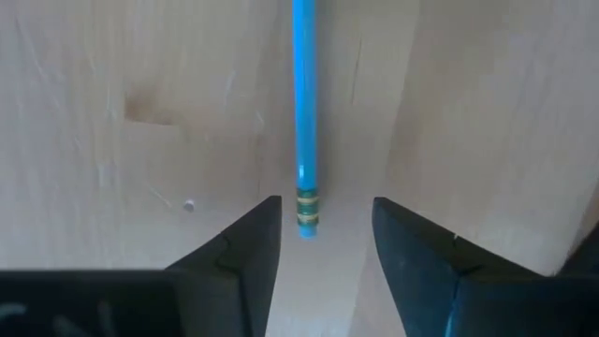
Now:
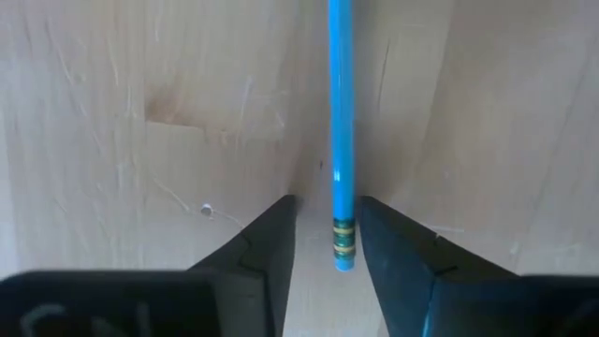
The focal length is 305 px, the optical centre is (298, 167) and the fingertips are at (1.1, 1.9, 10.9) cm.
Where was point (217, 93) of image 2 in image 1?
[197, 94]
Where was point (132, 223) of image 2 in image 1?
[114, 221]
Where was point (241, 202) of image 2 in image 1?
[221, 198]
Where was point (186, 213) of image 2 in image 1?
[168, 210]
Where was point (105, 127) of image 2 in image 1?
[83, 127]
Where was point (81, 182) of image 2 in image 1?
[63, 183]
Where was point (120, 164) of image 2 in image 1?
[100, 163]
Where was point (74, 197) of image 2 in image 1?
[55, 198]
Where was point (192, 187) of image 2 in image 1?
[174, 185]
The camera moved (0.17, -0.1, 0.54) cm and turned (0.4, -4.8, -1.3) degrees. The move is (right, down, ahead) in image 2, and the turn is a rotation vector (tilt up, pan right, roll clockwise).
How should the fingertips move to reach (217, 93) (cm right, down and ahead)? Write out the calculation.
Match in image 1: (197, 94)
Lens distortion: small
Without the rotation = (197, 94) rotated by (-0.4, 4.8, 1.3) degrees = (226, 96)
Shift in x = 226 - 217 = 9 px, too small to triangulate
Depth by eye: about 9.1 cm
Right of the camera = (x - centre x) * depth / focal length = (217 - 298) * 9.1 / 305 = -2.4 cm
Down from the camera = (y - centre y) * depth / focal length = (93 - 167) * 9.1 / 305 = -2.2 cm
From the fingertips = (right, down, depth) - fingertips = (-2.4, -2.2, 9.1) - (1.1, 1.9, 10.9) = (-3.5, -4.1, -1.8) cm
Between the fingers? no
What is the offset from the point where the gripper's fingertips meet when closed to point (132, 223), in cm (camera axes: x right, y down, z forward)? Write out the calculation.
Match in image 1: (114, 221)
Lens distortion: small
Without the rotation = (114, 221) rotated by (-0.4, 4.8, 1.3) degrees = (146, 217)
Shift in x = 146 - 132 = 14 px
Pixels from centre = 146 - 298 = -152 px
Depth = (focal length * move right - pixels from centre * move ahead) / shift = (305 * 0.17 - (-152) * 0.54) / 14 = (51.85 - (-82.08)) / 14 = 133.93 / 14 = 9.6 cm
Right of the camera = (x - centre x) * depth / focal length = (132 - 298) * 9.6 / 305 = -5.2 cm
Down from the camera = (y - centre y) * depth / focal length = (223 - 167) * 9.6 / 305 = 1.8 cm
From the fingertips = (right, down, depth) - fingertips = (-5.2, 1.8, 9.6) - (1.1, 1.9, 10.9) = (-6.3, -0.1, -1.3) cm
Between the fingers? no
